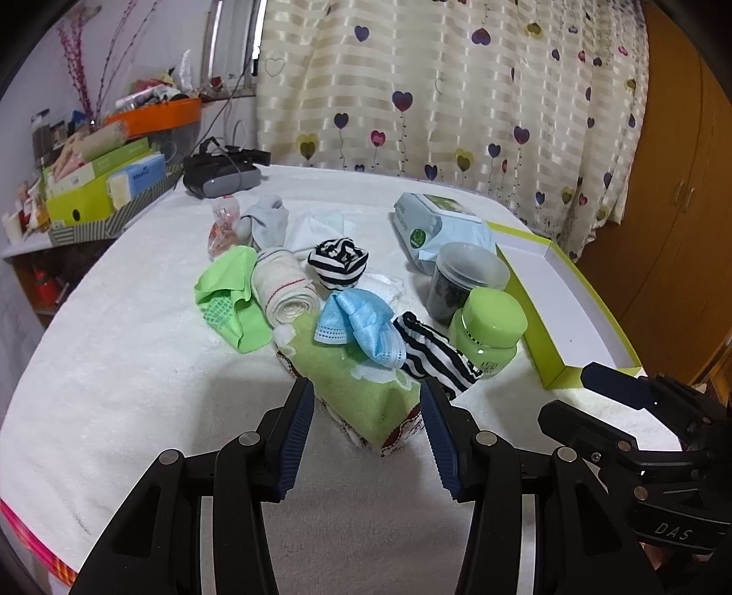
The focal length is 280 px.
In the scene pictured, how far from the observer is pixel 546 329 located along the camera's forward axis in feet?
0.715

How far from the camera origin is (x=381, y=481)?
0.478ft

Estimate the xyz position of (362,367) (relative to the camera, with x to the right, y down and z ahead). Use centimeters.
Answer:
(-0.2, 3.3, 16.5)

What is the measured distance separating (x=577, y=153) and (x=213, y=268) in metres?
1.148

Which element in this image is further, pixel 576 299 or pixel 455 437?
pixel 576 299

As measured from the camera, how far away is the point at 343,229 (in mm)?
298

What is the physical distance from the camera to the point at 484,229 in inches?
11.61

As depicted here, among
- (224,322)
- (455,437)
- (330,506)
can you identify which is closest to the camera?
(455,437)

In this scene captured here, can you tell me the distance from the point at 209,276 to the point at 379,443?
194mm

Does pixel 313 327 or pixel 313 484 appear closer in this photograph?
pixel 313 484

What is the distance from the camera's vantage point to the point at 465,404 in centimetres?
19.3

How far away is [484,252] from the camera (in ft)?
0.828

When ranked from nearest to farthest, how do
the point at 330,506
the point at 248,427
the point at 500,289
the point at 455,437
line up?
the point at 455,437
the point at 330,506
the point at 248,427
the point at 500,289

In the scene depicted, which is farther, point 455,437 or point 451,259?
point 451,259

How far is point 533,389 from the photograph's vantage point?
0.686 feet

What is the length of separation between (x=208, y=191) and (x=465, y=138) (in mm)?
717

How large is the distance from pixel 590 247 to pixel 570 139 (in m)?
0.448

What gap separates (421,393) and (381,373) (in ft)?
0.167

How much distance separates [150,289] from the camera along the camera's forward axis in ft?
0.764

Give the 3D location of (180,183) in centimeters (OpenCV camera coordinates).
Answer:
(-40.5, -28.0, 47.5)

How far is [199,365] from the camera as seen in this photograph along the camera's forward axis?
0.184 meters

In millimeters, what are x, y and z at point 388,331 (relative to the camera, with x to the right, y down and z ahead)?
(13, 12, 162)

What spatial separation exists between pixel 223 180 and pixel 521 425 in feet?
1.717
